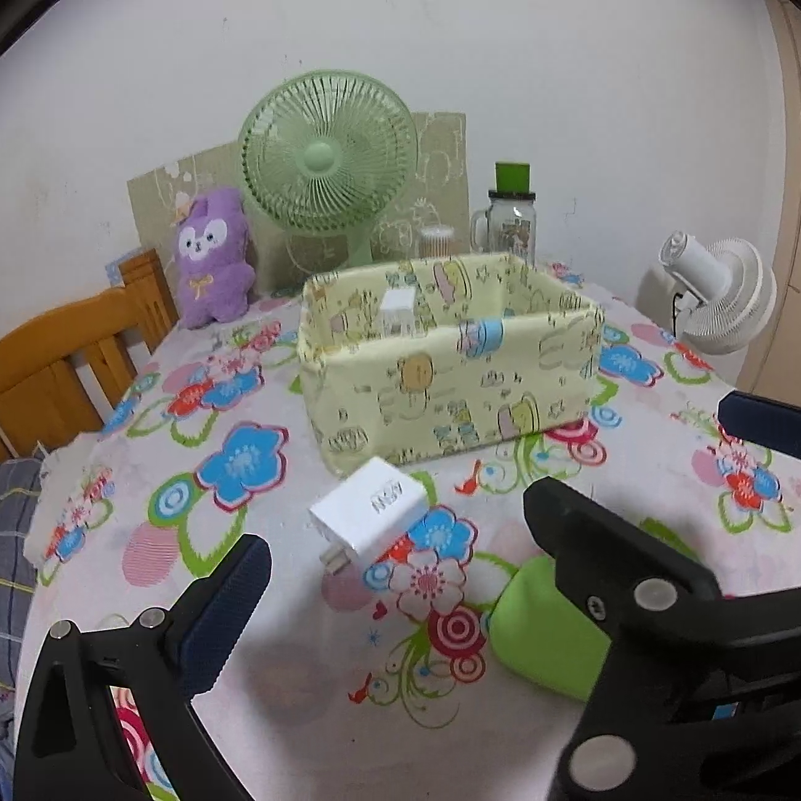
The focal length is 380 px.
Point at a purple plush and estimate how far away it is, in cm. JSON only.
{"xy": [214, 259], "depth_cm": 46.2}
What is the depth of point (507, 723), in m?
0.13
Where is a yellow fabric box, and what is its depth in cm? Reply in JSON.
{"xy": [420, 395], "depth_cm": 21.9}
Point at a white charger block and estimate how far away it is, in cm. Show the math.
Location: (372, 513)
Edges: (335, 487), (390, 546)
Span in the image = √((390 − 335)² + (546 − 487)²) = 81 px
Actual span ≈ 4.7 cm
Depth = focal length × actual span / span in the image = 380 × 4.7 / 81 = 22.0 cm
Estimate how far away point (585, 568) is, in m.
0.06
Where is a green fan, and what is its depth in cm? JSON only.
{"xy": [328, 167], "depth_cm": 33.2}
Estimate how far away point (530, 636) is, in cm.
16.1
